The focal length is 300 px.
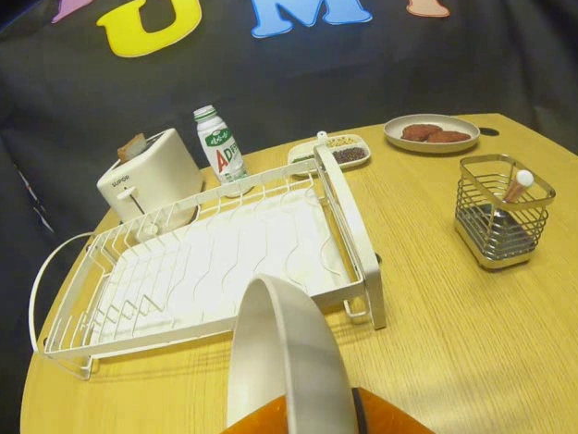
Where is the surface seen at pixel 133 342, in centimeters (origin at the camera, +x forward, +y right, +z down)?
(23.4, -15.1, 12.3)

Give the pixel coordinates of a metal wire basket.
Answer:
(502,213)

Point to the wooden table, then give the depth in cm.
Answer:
[519, 338], 18.1 cm

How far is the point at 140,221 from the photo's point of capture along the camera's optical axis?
45.6 cm

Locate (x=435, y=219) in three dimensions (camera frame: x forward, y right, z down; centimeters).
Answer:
(36.4, 18.8, -0.2)

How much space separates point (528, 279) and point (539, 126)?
95.6 cm

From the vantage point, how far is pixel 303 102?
83.3 cm

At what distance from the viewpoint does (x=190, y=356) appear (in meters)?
0.282

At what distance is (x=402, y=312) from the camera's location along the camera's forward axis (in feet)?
0.829

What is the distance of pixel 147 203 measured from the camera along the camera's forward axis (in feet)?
1.494

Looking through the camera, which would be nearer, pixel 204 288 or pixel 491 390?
pixel 491 390

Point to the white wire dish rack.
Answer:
[195,273]

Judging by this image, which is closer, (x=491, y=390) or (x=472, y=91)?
(x=491, y=390)

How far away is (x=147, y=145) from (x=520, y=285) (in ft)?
2.142

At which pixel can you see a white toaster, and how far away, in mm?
[149, 176], 438 mm

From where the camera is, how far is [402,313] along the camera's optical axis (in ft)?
0.826

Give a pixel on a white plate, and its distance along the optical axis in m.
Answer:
[297, 375], 0.086 m

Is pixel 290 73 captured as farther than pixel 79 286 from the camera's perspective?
Yes

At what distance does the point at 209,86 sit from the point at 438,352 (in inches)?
34.67

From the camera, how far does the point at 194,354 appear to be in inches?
11.14

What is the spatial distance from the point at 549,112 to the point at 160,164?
115.0cm

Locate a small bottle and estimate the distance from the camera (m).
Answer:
[219,145], 0.486 m

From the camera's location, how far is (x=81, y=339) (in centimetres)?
35.4
